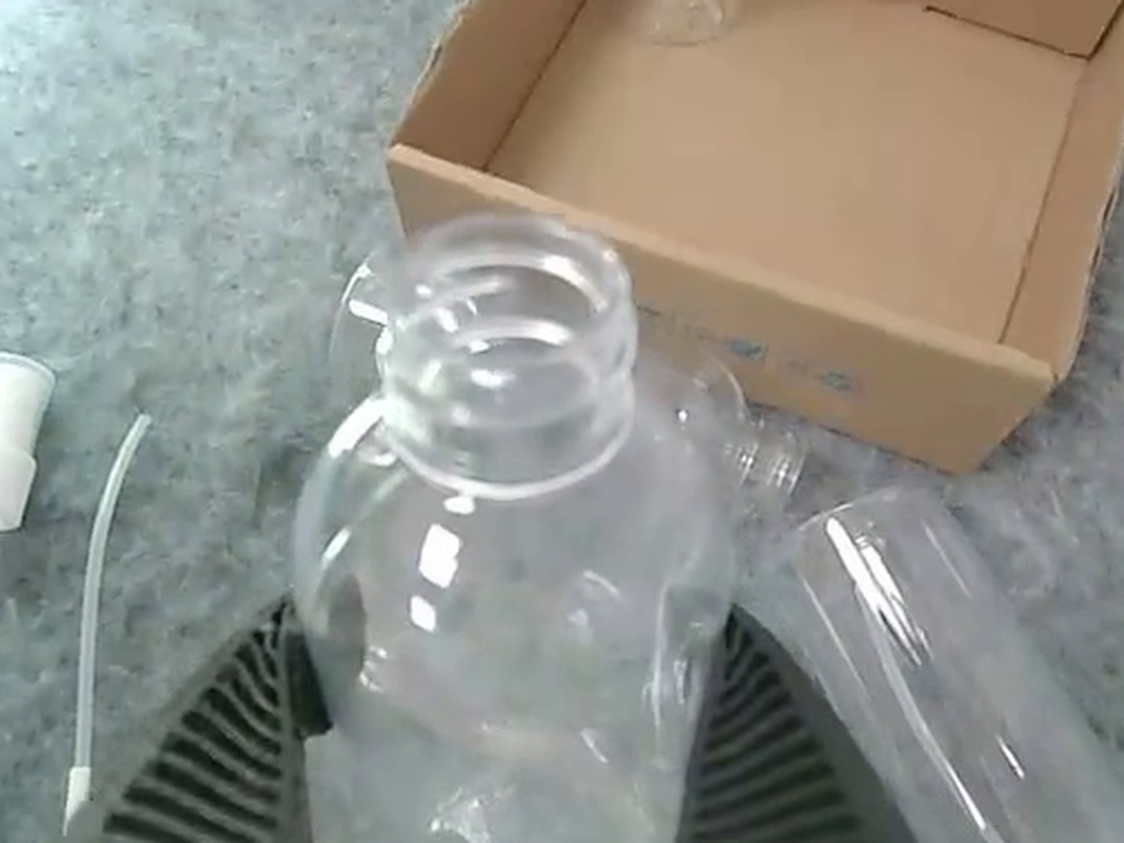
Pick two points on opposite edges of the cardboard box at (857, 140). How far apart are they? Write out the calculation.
Actual size: about 18.6 cm
Edge pixels: (443, 38), (1108, 202)
Apparent size = sqrt((1108 - 443)^2 + (202 - 38)^2) = 685 px
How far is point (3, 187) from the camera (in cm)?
33.0
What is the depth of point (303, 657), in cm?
12.0
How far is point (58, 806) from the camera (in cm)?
24.5
